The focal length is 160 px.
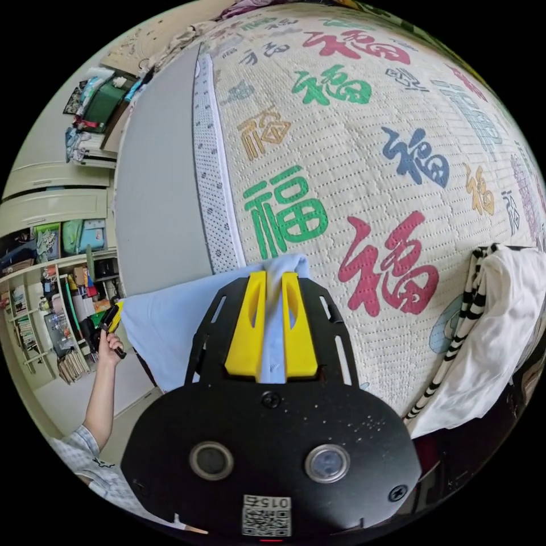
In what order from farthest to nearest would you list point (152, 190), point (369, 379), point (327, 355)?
point (152, 190), point (369, 379), point (327, 355)

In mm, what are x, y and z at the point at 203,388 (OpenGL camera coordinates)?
(-26, -40, -46)

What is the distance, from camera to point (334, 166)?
0.149m

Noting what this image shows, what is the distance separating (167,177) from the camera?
0.233m

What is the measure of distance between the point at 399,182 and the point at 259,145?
18.4 cm

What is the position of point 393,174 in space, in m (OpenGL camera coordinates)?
(0.129, 0.112, -0.125)

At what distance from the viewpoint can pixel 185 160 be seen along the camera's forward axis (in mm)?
215

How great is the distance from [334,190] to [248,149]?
13.8 centimetres

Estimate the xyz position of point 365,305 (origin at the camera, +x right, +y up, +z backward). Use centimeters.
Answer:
(10.6, -3.3, -17.0)

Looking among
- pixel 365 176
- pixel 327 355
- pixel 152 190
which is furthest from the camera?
pixel 152 190

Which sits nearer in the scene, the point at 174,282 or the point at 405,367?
the point at 405,367

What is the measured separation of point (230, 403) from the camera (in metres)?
0.043

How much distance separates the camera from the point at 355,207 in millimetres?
152

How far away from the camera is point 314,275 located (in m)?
0.189

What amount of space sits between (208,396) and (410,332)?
0.223 meters

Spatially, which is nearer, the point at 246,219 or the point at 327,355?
the point at 327,355

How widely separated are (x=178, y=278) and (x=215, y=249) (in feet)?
0.331

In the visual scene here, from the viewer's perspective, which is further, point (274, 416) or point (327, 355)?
point (327, 355)

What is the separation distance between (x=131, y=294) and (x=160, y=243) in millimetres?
265

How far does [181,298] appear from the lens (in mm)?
257

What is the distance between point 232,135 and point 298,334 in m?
0.288

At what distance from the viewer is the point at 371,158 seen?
130 millimetres

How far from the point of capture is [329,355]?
0.207ft
